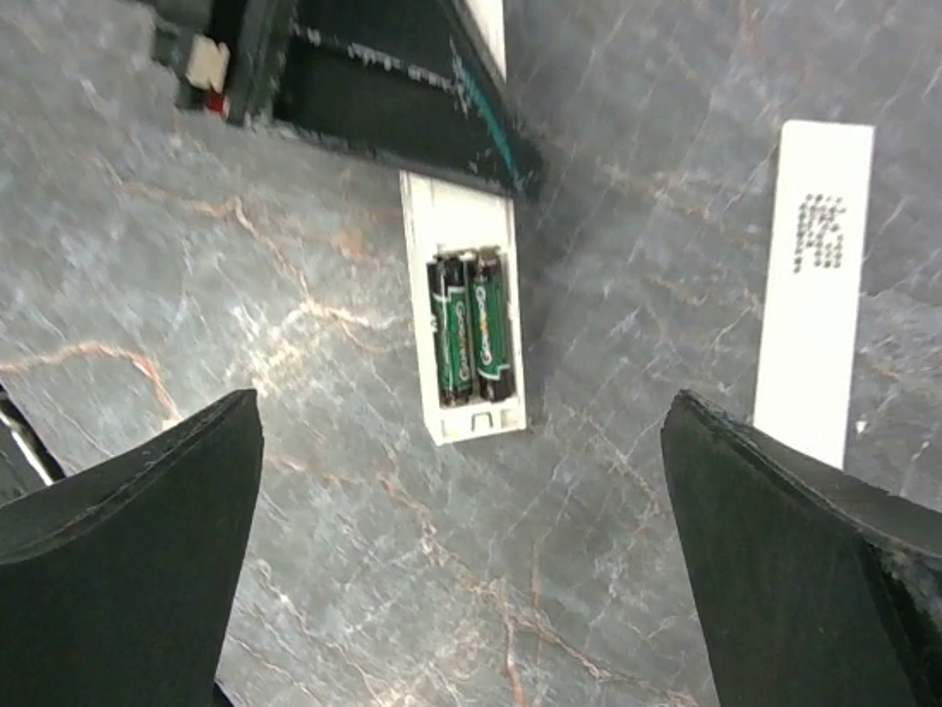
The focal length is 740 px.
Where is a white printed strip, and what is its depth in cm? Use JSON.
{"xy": [824, 162], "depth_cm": 24.2}
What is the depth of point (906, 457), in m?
0.236
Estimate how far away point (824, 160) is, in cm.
24.2
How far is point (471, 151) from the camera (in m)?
0.196
